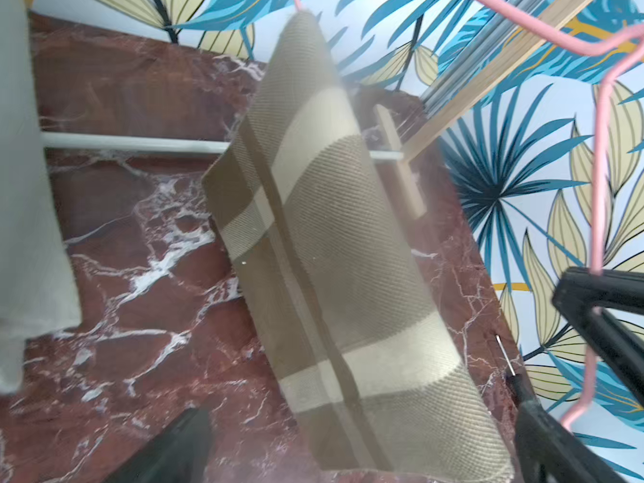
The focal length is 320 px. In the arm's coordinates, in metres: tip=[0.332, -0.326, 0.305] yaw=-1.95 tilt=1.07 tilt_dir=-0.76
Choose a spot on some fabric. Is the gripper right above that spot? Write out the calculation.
Fabric: pixel (378, 390)
Spot straight below the gripper: (189, 418)
Error right in the image ≈ 0.080 m
Error up in the image ≈ 0.015 m
Image right, in the arm's axes = (cos(yaw), sin(yaw)) = (cos(-1.95), sin(-1.95)) = (-0.370, -0.929)
Image up, in the arm's axes = (-sin(yaw), cos(yaw)) = (0.929, -0.370)
Move = error right · image right + error up · image up = 0.080 · (-0.370, -0.929) + 0.015 · (0.929, -0.370) = (-0.016, -0.080) m
New position = tip + move = (0.332, -0.326) + (-0.016, -0.080) = (0.316, -0.406) m
Distance to move = √((-0.016)² + (-0.080)²) = 0.082 m
Lined up (within 0.02 m)? 0.082 ≥ 0.02, so no
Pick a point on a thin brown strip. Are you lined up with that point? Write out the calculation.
Thin brown strip: pixel (347, 383)
Spot straight below the gripper: (189, 418)
Error right in the image ≈ 0.077 m
Error up in the image ≈ 0.021 m
Image right, in the arm's axes = (cos(yaw), sin(yaw)) = (cos(-1.95), sin(-1.95)) = (-0.370, -0.929)
Image up, in the arm's axes = (-sin(yaw), cos(yaw)) = (0.929, -0.370)
Move = error right · image right + error up · image up = 0.077 · (-0.370, -0.929) + 0.021 · (0.929, -0.370) = (-0.009, -0.079) m
New position = tip + move = (0.332, -0.326) + (-0.009, -0.079) = (0.323, -0.405) m
Distance to move = √((-0.009)² + (-0.079)²) = 0.080 m
Lined up (within 0.02 m)? 0.080 ≥ 0.02, so no
